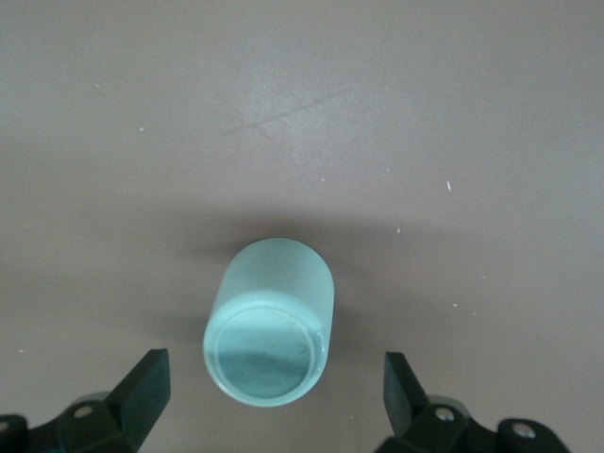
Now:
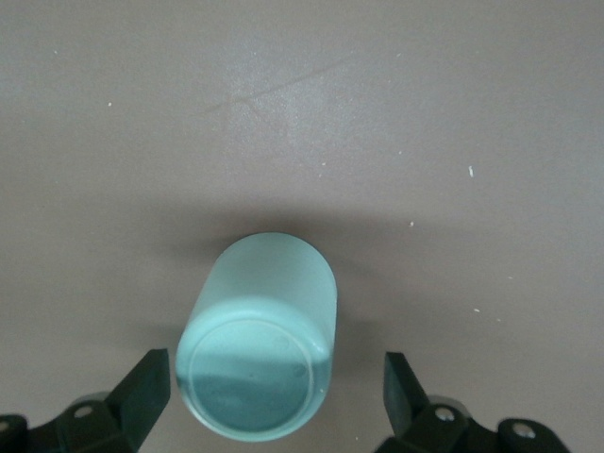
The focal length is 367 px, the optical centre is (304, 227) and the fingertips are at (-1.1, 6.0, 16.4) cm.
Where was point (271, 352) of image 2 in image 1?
[280, 335]
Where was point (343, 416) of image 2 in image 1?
[340, 398]
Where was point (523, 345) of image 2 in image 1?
[498, 337]
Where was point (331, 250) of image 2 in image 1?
[329, 253]
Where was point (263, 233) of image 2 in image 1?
[272, 238]
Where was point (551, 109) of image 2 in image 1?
[518, 133]
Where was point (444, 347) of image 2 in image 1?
[428, 338]
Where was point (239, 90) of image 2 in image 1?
[251, 117]
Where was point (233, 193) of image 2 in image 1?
[246, 204]
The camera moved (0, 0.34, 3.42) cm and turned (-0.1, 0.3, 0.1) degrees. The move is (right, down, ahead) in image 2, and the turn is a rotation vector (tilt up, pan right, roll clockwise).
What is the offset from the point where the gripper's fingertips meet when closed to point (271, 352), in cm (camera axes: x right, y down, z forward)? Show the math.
In image 1: (280, 335)
Lens distortion: small
Corrected for the turn = (280, 335) rotated by (0.1, -0.3, -0.1) degrees = (278, 334)
Shift in y = 334 - 352 = -18 px
Pixels from centre = 334 - 227 = 107 px
Depth = (focal length * move down - pixels from centre * move ahead) / shift = (367 * 0.34 - 107 * 3.42) / (-18) = (124.78 - 365.94) / (-18) = -241.16 / (-18) = 13.4 cm
Right of the camera = (x - centre x) * depth / focal length = (271 - 304) * 13.4 / 367 = -1.2 cm
Down from the camera = (y - centre y) * depth / focal length = (352 - 227) * 13.4 / 367 = 4.6 cm
Offset = (right, down, depth) - fingertips = (-1.2, 4.6, 13.4) - (-1.1, 6.0, 16.4) = (-0.1, -1.4, -3.0) cm
If I closed now, would that point be between the fingertips? maybe
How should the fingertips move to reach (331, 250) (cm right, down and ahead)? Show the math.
In image 1: (329, 253)
Lens distortion: small
Corrected for the turn = (329, 253) rotated by (0.1, -0.3, -0.1) degrees = (327, 252)
Shift in x = 327 - 331 = -4 px, too small to triangulate
Depth by eye: about 20.6 cm
Right of the camera = (x - centre x) * depth / focal length = (331 - 304) * 20.6 / 367 = 1.5 cm
Down from the camera = (y - centre y) * depth / focal length = (250 - 227) * 20.6 / 367 = 1.3 cm
Offset = (right, down, depth) - fingertips = (1.5, 1.3, 20.6) - (-1.1, 6.0, 16.4) = (2.6, -4.7, 4.2) cm
If I closed now, would that point be between the fingertips? no
